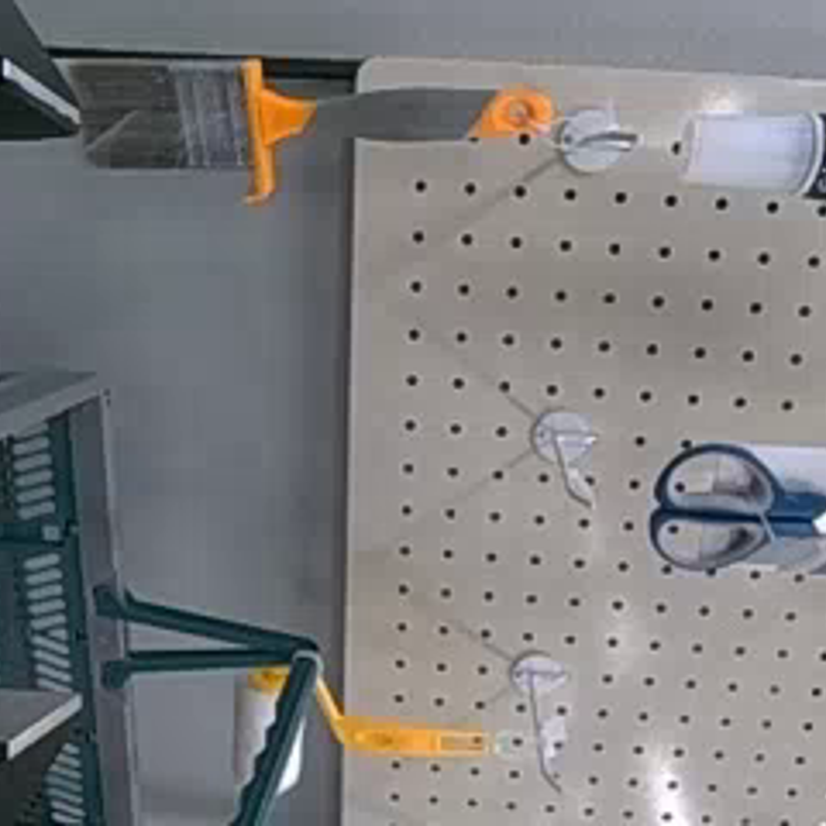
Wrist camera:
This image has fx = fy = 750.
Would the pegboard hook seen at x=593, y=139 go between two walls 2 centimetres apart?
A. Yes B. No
B. No
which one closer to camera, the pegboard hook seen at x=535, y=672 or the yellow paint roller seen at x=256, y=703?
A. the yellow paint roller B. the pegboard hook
A. the yellow paint roller
